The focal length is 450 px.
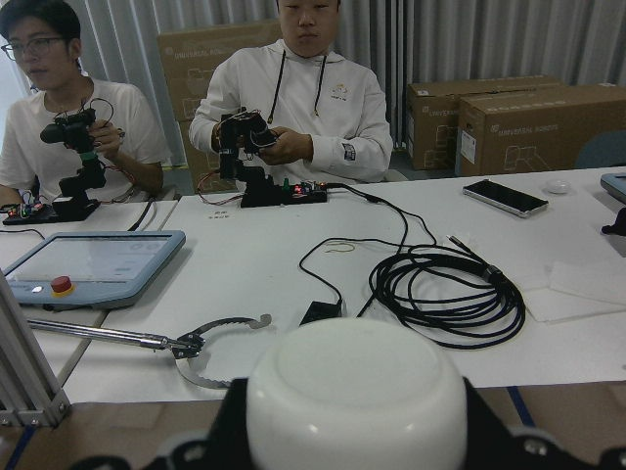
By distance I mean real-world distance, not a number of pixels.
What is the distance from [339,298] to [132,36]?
9.551 ft

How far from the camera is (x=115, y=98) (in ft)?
4.307

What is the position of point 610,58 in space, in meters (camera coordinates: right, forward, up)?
(1.974, 3.015, 1.180)

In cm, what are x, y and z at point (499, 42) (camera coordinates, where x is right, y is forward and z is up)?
(121.3, 299.0, 126.7)

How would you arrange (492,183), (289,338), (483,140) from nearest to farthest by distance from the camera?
(289,338), (492,183), (483,140)

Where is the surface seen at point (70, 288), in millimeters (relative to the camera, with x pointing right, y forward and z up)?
(-391, 727, -85)

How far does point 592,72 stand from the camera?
3065 millimetres

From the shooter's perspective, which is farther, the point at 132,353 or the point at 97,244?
the point at 97,244

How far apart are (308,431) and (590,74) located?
12.094 feet

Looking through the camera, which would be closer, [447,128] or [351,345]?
[351,345]

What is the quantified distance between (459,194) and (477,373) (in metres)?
0.514

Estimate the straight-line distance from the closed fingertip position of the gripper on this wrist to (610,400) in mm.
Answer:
390

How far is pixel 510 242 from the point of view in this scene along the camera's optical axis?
81.4 centimetres

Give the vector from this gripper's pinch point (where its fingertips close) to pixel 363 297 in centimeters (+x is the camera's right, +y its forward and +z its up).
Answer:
(6.4, 55.4, -4.0)

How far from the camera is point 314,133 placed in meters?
1.323

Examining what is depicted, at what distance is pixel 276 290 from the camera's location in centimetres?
74.9

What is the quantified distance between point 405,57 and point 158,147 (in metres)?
2.140

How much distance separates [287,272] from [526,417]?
0.455 metres

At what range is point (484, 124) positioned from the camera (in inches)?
93.78

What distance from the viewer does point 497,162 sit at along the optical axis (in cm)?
248.4

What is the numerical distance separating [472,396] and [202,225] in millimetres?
883

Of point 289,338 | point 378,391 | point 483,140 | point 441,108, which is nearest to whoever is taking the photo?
point 378,391

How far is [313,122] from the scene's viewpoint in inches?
51.96

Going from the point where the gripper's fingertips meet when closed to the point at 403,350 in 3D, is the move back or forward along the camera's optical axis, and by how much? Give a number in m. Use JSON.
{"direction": "back", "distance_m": 0.031}

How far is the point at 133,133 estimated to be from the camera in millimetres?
1325

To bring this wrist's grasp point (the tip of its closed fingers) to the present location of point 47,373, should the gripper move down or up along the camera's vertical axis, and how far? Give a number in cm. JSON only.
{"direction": "down", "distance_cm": 7.6}

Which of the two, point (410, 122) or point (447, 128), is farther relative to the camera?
point (410, 122)
